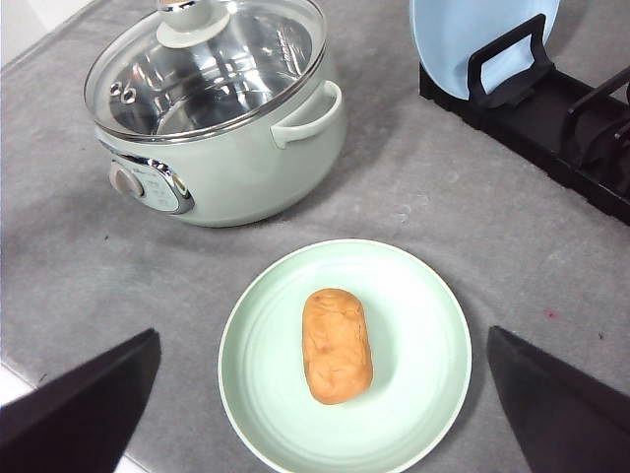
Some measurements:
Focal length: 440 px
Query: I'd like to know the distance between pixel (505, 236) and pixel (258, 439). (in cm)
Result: 27.7 centimetres.
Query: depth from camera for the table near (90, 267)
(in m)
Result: 0.480 metres.
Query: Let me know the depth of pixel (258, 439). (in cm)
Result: 34.3 centimetres.
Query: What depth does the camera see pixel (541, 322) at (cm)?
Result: 36.0 centimetres.
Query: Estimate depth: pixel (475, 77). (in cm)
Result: 47.0 centimetres.
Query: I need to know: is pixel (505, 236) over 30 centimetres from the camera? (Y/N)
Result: Y.
